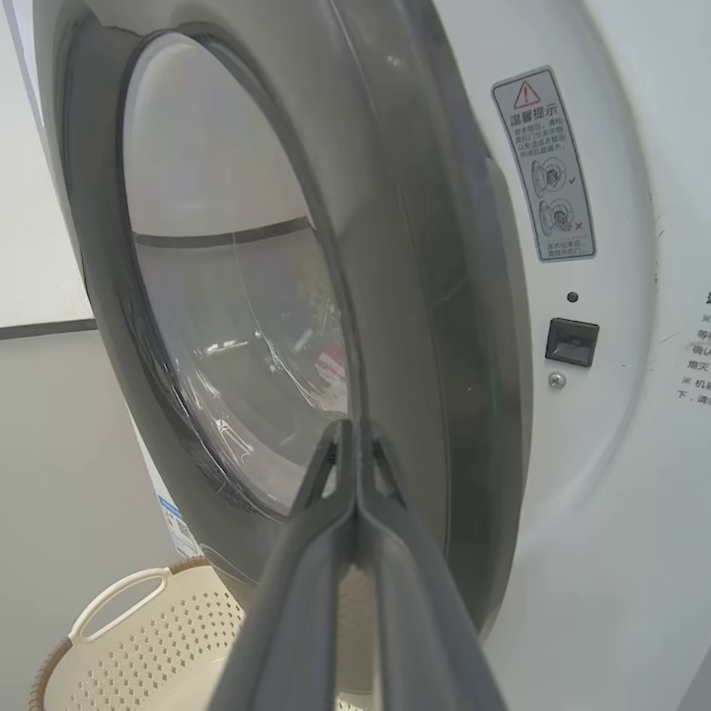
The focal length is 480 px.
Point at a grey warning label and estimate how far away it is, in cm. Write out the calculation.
Location: (525, 95)
Endpoints: (521, 75), (573, 256)
Apparent span = sqrt((573 - 521)^2 + (256 - 75)^2) = 188 px
Actual span ≈ 7.5 cm
Distance from the camera = focal length * actual span / apparent span = 480 * 7.5 / 188 = 19.1 cm
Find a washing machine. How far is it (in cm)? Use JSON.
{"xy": [570, 294], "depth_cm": 20.7}
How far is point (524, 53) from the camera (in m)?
0.181
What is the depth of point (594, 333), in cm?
20.6
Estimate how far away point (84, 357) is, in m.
1.334
